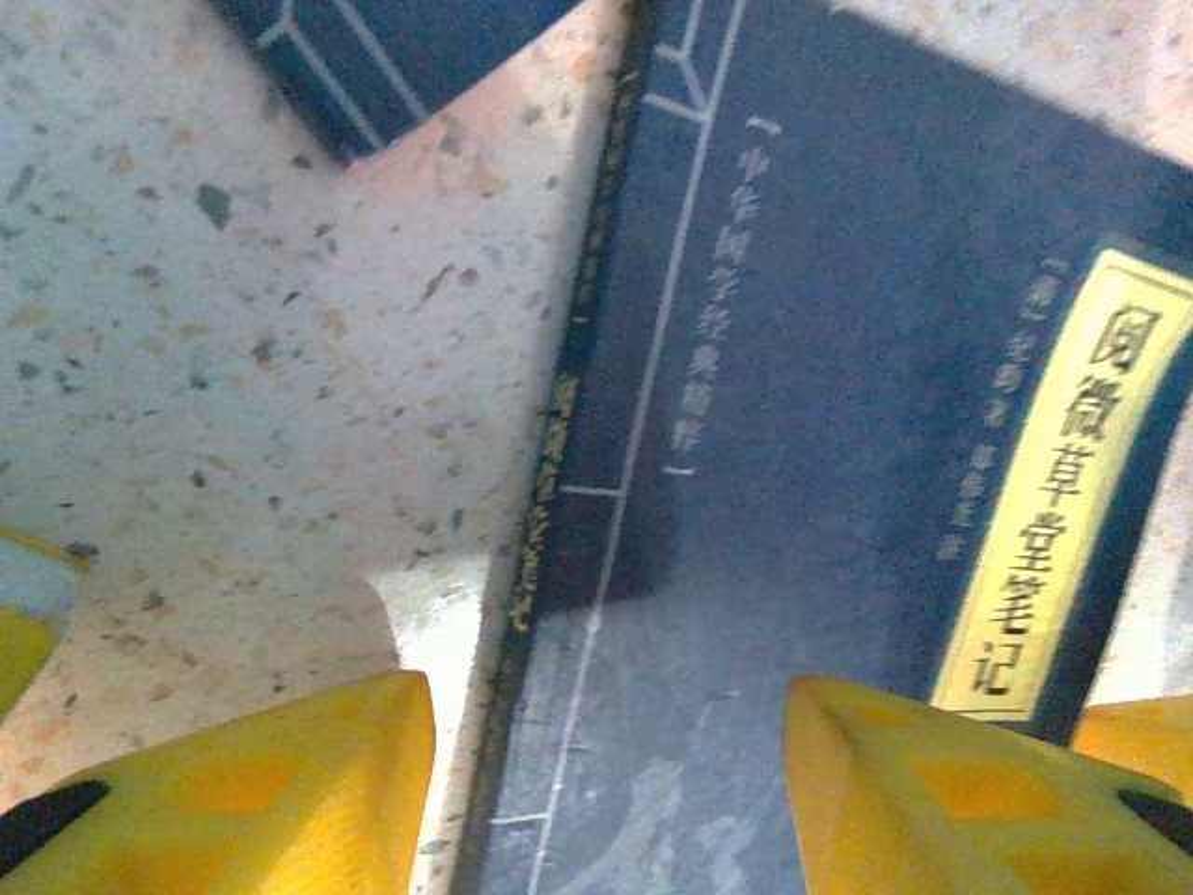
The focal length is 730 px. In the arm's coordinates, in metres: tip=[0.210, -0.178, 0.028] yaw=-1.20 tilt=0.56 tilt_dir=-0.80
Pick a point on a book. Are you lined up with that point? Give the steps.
Book: pixel (821, 468)
Where the gripper would land: (563, 667)
Error right in the picture ≈ 0.044 m
Error up in the picture ≈ 0.024 m
Picture right, in the arm's axes = (cos(yaw), sin(yaw)) = (cos(-1.20), sin(-1.20)) = (0.362, -0.932)
Picture up, in the arm's axes = (-sin(yaw), cos(yaw)) = (0.932, 0.362)
Move = error right × picture right + error up × picture up = 0.044 × (0.362, -0.932) + 0.024 × (0.932, 0.362) = (0.038, -0.032) m
New position = tip + move = (0.210, -0.178) + (0.038, -0.032) = (0.248, -0.210) m
Distance to move = √(0.038² + (-0.032)²) = 0.050 m
Lined up (within 0.02 m)? 0.050 ≥ 0.02, so no
